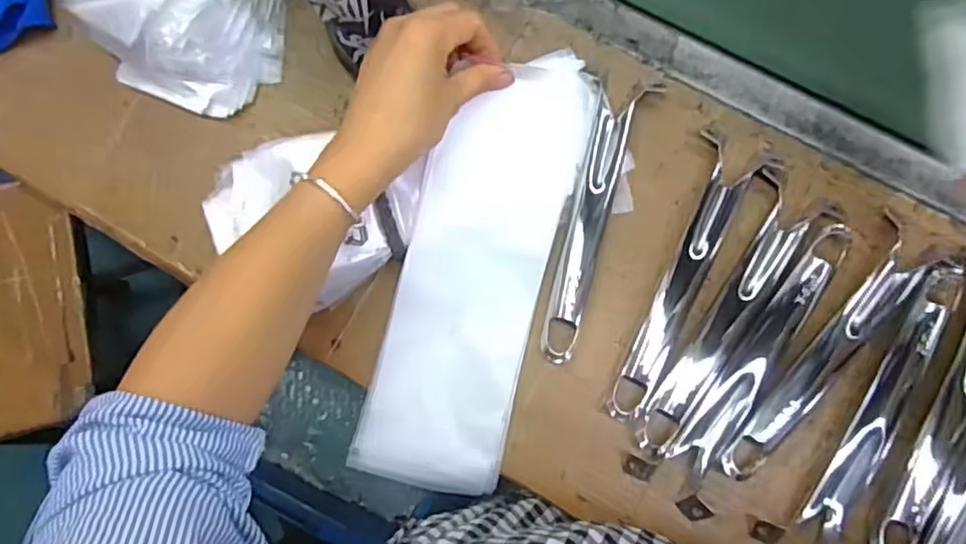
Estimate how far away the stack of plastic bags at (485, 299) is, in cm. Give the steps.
Endpoints: (533, 60), (419, 486)
True size ≈ 31.4 cm
Size in the image = √((533 − 419)² + (486 − 60)²) = 441 px
Focal length ≈ 630 px
Depth = focal length × true size ÷ size in the image = 630 × 31.4 ÷ 441 = 44.9 cm
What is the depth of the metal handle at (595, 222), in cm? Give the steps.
Endpoints: (650, 84), (552, 363)
True size ≈ 21.3 cm
Size in the image = √((650 − 552)² + (363 − 84)²) = 296 px
Depth = focal length × true size ÷ size in the image = 630 × 21.3 ÷ 296 = 45.3 cm
